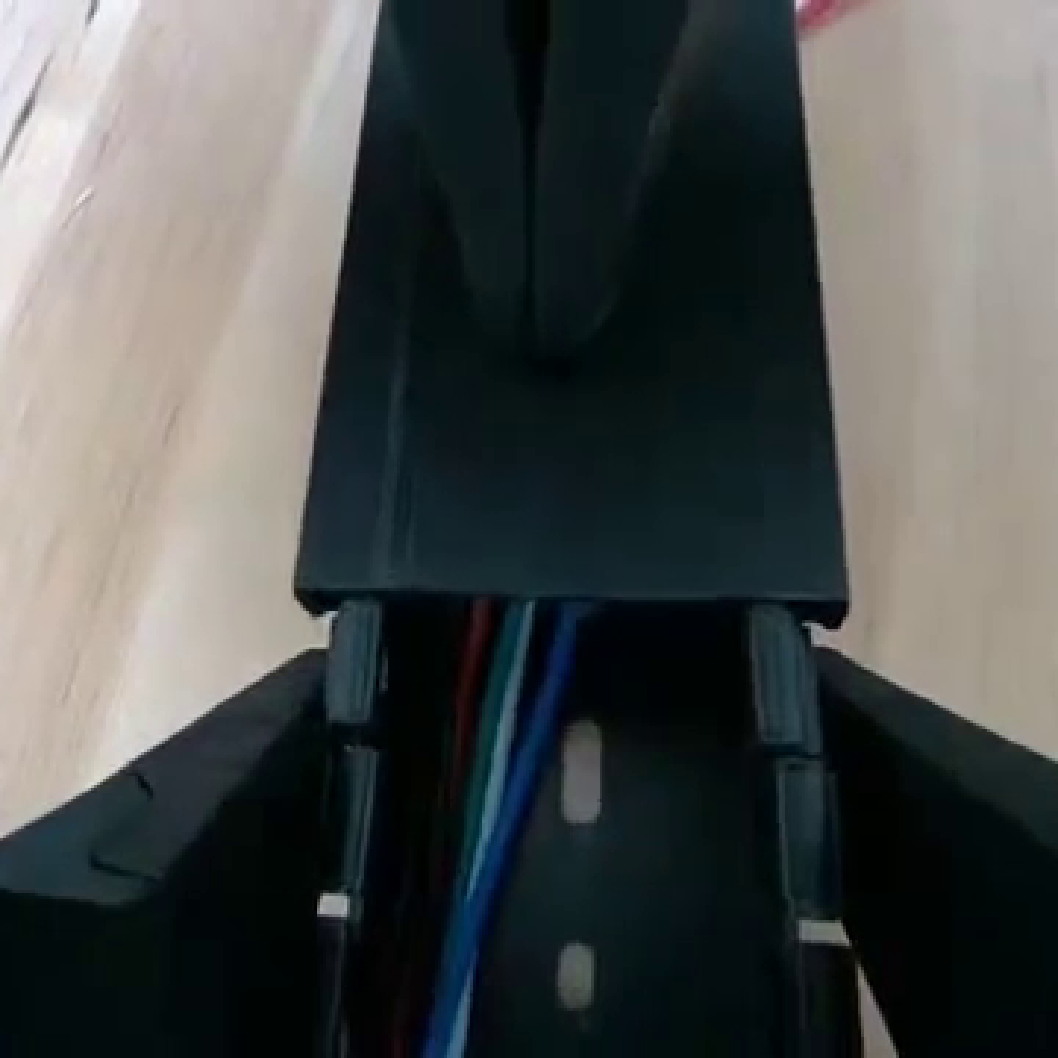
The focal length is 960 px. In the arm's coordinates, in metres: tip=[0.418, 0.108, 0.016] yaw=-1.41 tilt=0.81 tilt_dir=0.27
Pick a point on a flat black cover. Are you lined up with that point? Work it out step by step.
Flat black cover: pixel (574, 383)
Going straight down, the gripper lands at: (578, 705)
Error right in the image ≈ 0.002 m
Error up in the image ≈ 0.026 m
Image right, in the arm's axes = (cos(yaw), sin(yaw)) = (cos(-1.41), sin(-1.41)) = (0.160, -0.987)
Image up, in the arm's axes = (-sin(yaw), cos(yaw)) = (0.987, 0.160)
Move = error right × image right + error up × image up = 0.002 × (0.160, -0.987) + 0.026 × (0.987, 0.160) = (0.026, 0.002) m
Goal = tip + move = (0.418, 0.108) + (0.026, 0.002) = (0.444, 0.110) m
Distance to move = √(0.026² + 0.002²) = 0.026 m
Lined up (within 0.02 m)? 0.026 ≥ 0.02, so no
